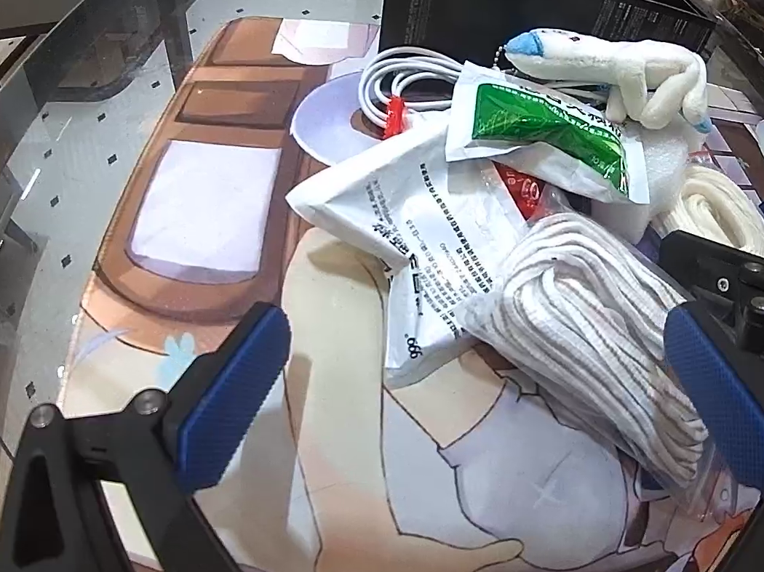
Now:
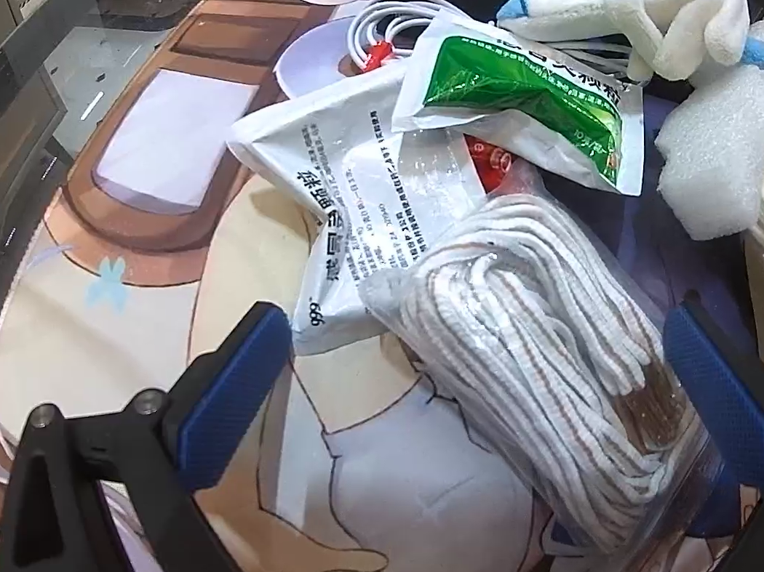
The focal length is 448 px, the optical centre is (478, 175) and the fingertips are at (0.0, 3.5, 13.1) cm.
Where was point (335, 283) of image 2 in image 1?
[422, 318]
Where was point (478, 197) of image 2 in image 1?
[520, 225]
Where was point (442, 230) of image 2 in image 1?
[502, 257]
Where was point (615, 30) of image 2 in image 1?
[615, 82]
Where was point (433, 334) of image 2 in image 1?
[523, 340]
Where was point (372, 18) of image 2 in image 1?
[378, 75]
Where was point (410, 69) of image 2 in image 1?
[453, 116]
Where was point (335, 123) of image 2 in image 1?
[393, 177]
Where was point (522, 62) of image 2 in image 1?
[543, 104]
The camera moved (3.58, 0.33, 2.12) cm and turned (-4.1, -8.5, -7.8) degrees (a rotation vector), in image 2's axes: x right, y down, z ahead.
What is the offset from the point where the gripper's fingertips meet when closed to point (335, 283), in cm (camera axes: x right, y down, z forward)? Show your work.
In image 1: (422, 318)
Lens distortion: small
With the camera's turn undone = (422, 318) rotated by (4.1, 8.5, 7.8) degrees = (473, 278)
Disparity in x = 473 − 335 = 138 px
Pixels from centre = 473 − 478 = -5 px
Depth = (focal length × move right − pixels from centre × move ahead) ÷ disparity = (448 × 3.58 − (-5) × 2.12) ÷ 138 = (1603.84 − (-10.6)) ÷ 138 = 1614.44 ÷ 138 = 11.7 cm
Right of the camera ≈ -4.0 cm
Down from the camera ≈ 3.0 cm
Offset = (right, down, depth) − fingertips = (-4.0, 3.0, 11.7) − (0.0, 3.5, 13.1) = (-4.0, -0.5, -1.4) cm
If I closed now, would that point be between the fingertips? maybe
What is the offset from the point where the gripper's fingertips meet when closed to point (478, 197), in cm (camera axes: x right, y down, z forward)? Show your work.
In image 1: (520, 225)
Lens distortion: small
With the camera's turn undone = (520, 225) rotated by (4.1, 8.5, 7.8) degrees = (583, 204)
Disparity in x = 583 − 478 = 105 px
Pixels from centre = 583 − 478 = 105 px
Depth = (focal length × move right − pixels from centre × move ahead) ÷ disparity = (448 × 3.58 − 105 × 2.12) ÷ 105 = (1603.84 − 222.6) ÷ 105 = 1381.24 ÷ 105 = 13.2 cm
Right of the camera = (x − centre x) × depth ÷ focal length = (478 − 478) × 13.2 ÷ 448 = 0.0 cm
Down from the camera = (y − centre y) × depth ÷ focal length = (197 − 175) × 13.2 ÷ 448 = 0.6 cm
Offset = (right, down, depth) − fingertips = (0.0, 0.6, 13.2) − (0.0, 3.5, 13.1) = (0.0, -2.9, 0.1) cm
If I closed now, would that point be between the fingertips? no
